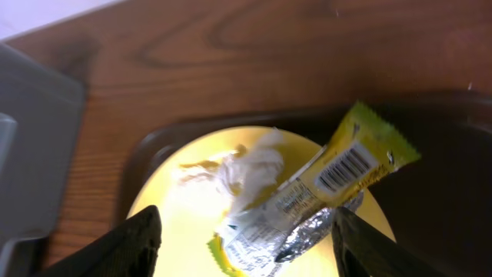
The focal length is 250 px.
If you tore the picture into two strips with a vertical tear separating the yellow-green wrapper at (330,188) from the crumpled white scrap at (250,171), which strip would the crumpled white scrap at (250,171) be on, the right or left strip?
Options: right | left
left
In a copy of this image mirrored left-to-right, is the crumpled white scrap at (250,171) to the left or right of the yellow-green wrapper at (330,188)?
Options: left | right
right
